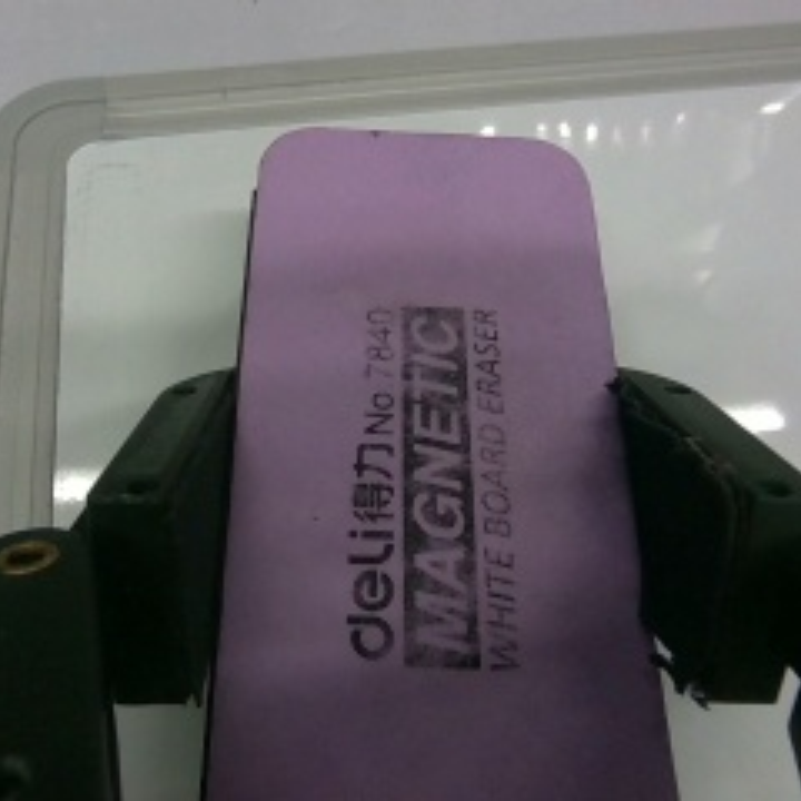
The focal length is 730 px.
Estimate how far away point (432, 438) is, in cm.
8.4
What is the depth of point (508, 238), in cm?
9.7
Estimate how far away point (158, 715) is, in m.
0.102
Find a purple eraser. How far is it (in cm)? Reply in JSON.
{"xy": [435, 675], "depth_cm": 7.5}
